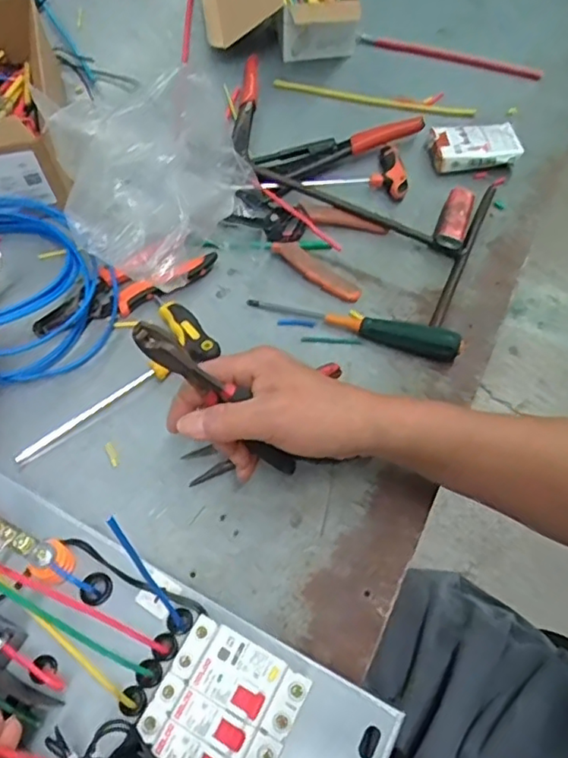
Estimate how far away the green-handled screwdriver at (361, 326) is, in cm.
53.0
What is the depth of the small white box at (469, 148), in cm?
63.1
